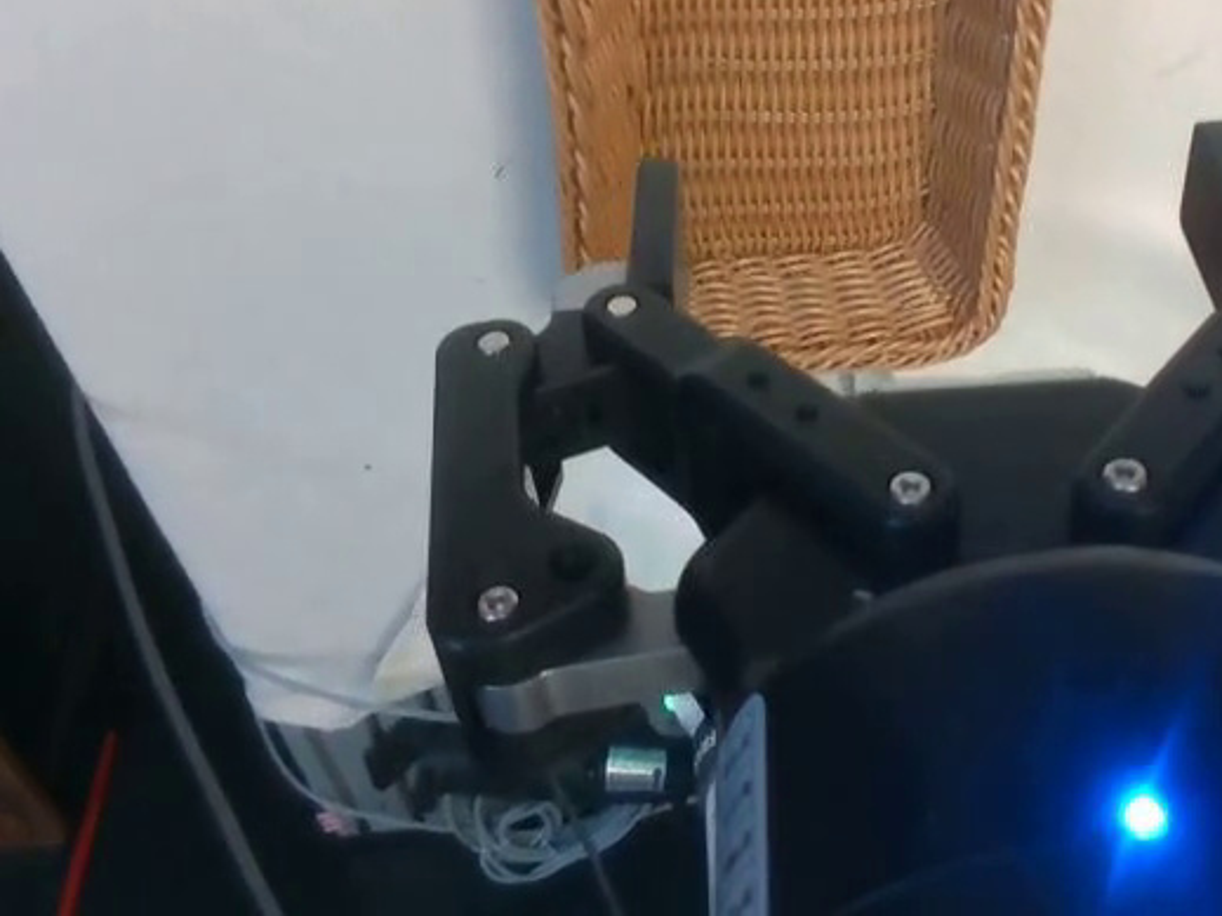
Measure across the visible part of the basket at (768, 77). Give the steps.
Physical span ≈ 18.5 cm
Edge pixels: (549, 77), (1037, 77)
Span in the image = 1037 − 549 = 488 px
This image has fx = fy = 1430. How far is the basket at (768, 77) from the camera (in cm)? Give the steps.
Depth = focal length × physical span / span in the image = 1430 × 18.5 / 488 = 54.2 cm
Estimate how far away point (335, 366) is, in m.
0.717
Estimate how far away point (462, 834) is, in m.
1.013
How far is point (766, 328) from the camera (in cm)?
65.3
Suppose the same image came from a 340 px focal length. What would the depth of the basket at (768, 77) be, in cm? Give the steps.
Depth = focal length × physical span / span in the image = 340 × 18.5 / 488 = 12.9 cm
